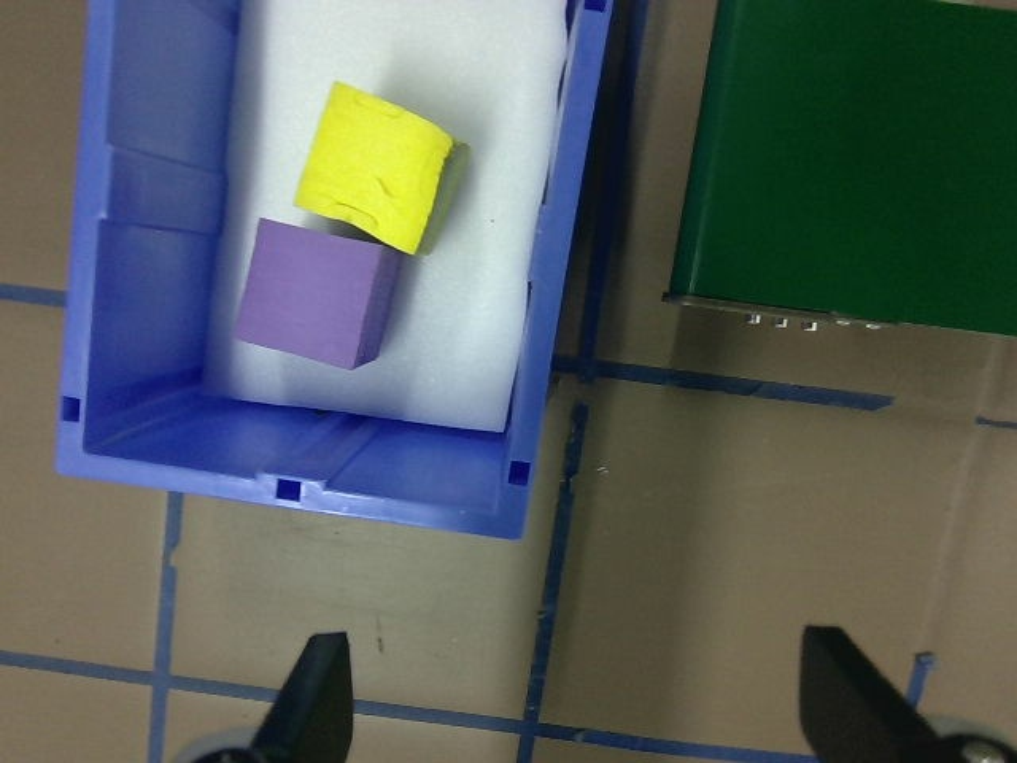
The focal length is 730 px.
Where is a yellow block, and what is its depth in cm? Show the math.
Location: (374, 167)
Endpoints: (311, 142), (438, 193)
Span in the image = √((438 − 311)² + (193 − 142)²) = 137 px
Physical span ≈ 6.1 cm
Distance from the camera = focal length × physical span / span in the image = 730 × 6.1 / 137 = 32.5 cm
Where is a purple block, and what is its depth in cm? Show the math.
Location: (315, 293)
Endpoints: (246, 276), (389, 314)
Span in the image = √((389 − 246)² + (314 − 276)²) = 148 px
Physical span ≈ 7.3 cm
Distance from the camera = focal length × physical span / span in the image = 730 × 7.3 / 148 = 36.0 cm
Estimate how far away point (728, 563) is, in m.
0.45
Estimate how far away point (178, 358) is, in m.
0.39
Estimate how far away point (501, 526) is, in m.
0.32
